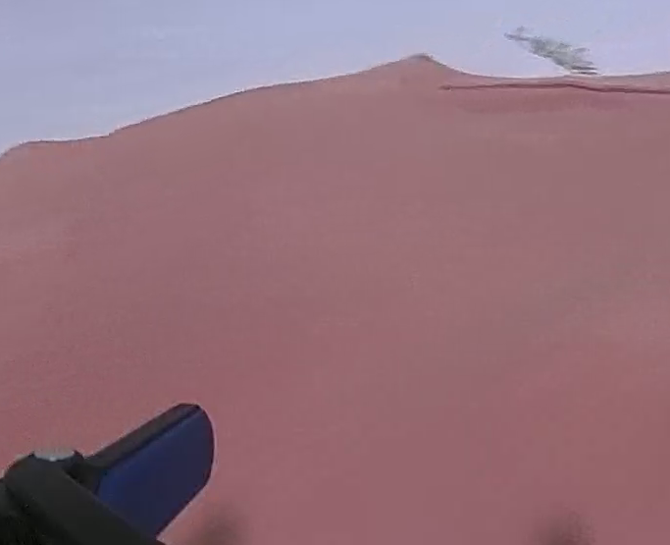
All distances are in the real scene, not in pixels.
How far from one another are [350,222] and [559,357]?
114 mm

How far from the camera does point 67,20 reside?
51.8 cm

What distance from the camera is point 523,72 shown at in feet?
1.304

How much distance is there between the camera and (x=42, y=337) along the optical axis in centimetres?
30.0

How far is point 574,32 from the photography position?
0.418m

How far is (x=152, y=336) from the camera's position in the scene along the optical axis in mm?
296

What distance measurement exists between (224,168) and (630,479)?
0.792ft

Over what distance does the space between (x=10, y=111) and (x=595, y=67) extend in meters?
0.374

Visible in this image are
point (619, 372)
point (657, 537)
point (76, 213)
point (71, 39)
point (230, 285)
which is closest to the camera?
point (657, 537)

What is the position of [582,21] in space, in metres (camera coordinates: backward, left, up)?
(-0.427, -0.155, 0.162)

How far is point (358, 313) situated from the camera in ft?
0.947

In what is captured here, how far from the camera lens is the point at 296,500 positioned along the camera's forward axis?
242 millimetres

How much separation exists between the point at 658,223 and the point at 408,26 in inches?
8.84

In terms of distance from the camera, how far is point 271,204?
0.341m

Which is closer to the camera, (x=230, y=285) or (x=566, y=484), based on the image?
(x=566, y=484)

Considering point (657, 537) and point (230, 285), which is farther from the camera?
point (230, 285)

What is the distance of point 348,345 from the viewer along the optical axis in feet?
0.918

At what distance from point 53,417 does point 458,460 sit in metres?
0.158

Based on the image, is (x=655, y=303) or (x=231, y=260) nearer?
(x=655, y=303)

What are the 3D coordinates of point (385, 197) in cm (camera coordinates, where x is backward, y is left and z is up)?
(-33.3, -2.3, 3.4)

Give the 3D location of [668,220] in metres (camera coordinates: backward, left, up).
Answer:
(-0.296, -0.146, 0.022)

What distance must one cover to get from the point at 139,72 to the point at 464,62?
208 mm

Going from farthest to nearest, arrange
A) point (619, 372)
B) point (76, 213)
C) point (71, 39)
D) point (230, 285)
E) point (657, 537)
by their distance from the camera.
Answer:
1. point (71, 39)
2. point (76, 213)
3. point (230, 285)
4. point (619, 372)
5. point (657, 537)
